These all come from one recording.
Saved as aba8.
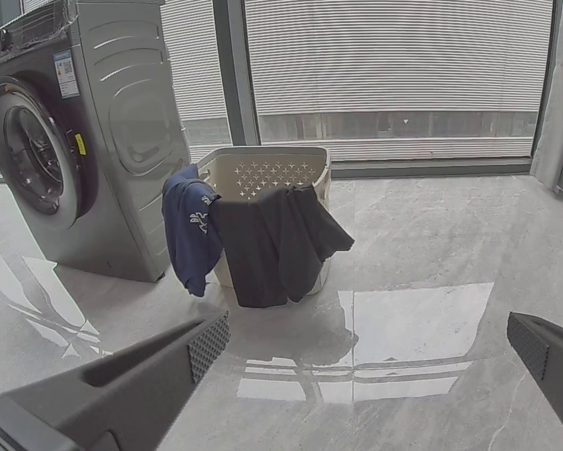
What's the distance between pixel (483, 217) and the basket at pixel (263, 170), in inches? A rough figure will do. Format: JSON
{"answer_in": 33}

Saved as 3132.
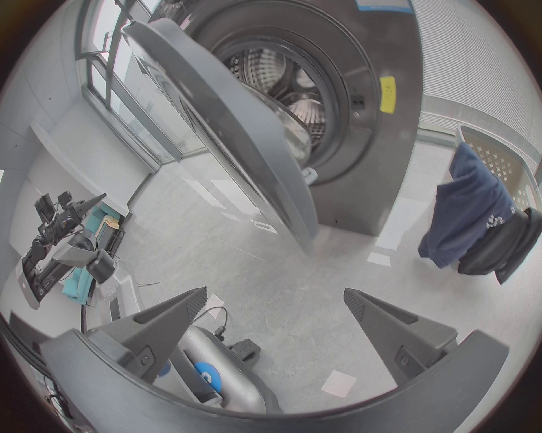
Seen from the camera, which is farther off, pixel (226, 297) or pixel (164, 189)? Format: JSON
{"answer": "pixel (164, 189)"}

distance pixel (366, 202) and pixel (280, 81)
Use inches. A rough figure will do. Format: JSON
{"answer_in": 20}

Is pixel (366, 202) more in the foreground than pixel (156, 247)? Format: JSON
{"answer": true}

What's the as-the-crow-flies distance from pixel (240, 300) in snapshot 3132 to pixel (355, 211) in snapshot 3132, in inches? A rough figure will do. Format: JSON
{"answer_in": 22}

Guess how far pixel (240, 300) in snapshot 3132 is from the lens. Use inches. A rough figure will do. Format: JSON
{"answer_in": 22}

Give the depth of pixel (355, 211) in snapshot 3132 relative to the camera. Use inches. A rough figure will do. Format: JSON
{"answer_in": 16}

